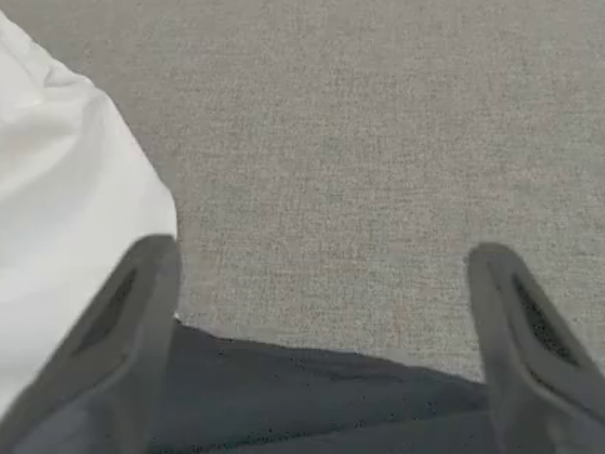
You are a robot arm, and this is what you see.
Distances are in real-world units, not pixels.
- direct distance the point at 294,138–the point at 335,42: 0.07 m.
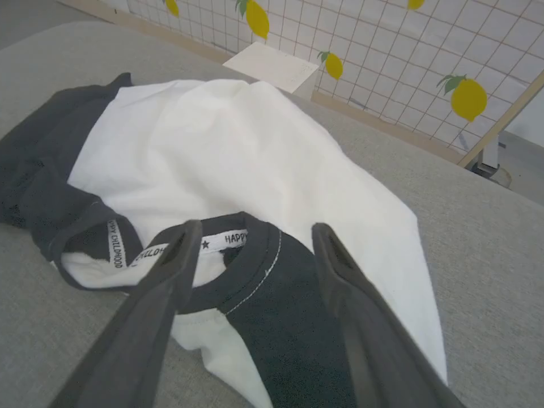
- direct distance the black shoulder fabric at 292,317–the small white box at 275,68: 0.75 m.
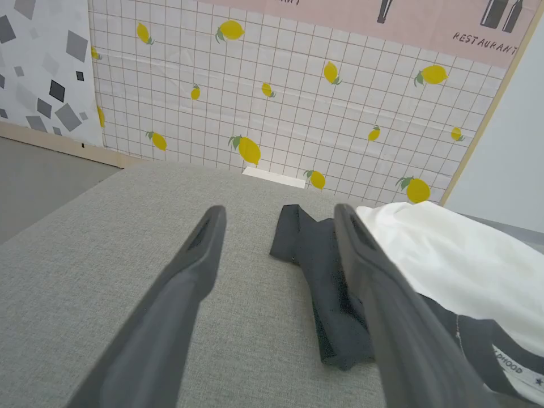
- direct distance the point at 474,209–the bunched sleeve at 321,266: 1.13 m.
